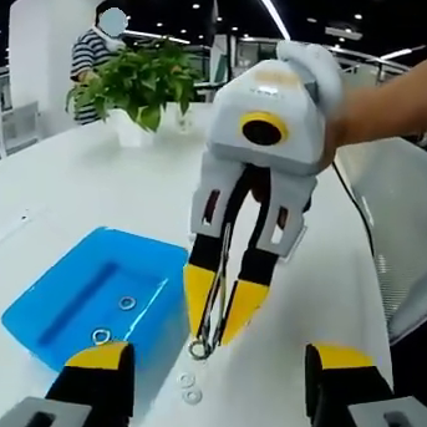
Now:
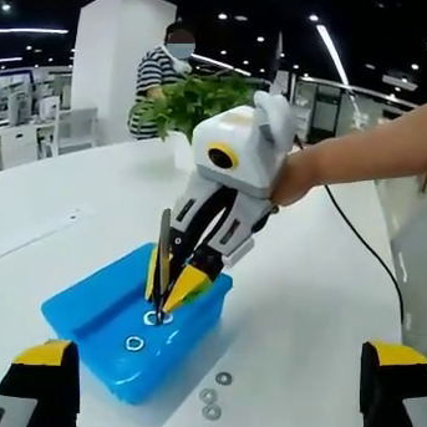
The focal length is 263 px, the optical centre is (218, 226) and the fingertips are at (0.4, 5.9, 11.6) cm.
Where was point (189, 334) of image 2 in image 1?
[154, 317]
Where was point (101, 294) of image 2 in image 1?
[60, 291]
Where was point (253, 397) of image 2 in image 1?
[233, 378]
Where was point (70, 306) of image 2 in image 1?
[30, 310]
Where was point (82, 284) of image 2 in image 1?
[39, 284]
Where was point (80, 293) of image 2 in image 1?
[38, 294]
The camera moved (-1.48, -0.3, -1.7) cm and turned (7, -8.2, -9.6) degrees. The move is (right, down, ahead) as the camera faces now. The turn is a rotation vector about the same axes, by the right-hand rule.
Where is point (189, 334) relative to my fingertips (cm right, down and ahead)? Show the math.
In image 1: (154, 317)
Lens distortion: too large to triangulate
Depth by eye ~ 23.3 cm
Right of the camera ~ -2.7 cm
Down from the camera ~ 10.2 cm
From the fingertips = (right, down, depth) - fingertips = (-2.7, 10.2, 23.3) - (0.4, 5.9, 11.6) = (-3.1, 4.3, 11.7) cm
If I closed now, would that point be between the fingertips? no
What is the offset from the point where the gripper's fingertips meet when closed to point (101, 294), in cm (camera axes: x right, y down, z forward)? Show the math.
In image 1: (60, 291)
Lens distortion: too large to triangulate
Depth by eye ~ 26.4 cm
Right of the camera ~ -12.9 cm
Down from the camera ~ 7.5 cm
From the fingertips = (right, down, depth) - fingertips = (-12.9, 7.5, 26.4) - (0.4, 5.9, 11.6) = (-13.3, 1.6, 14.8) cm
If I closed now, would that point be between the fingertips? no
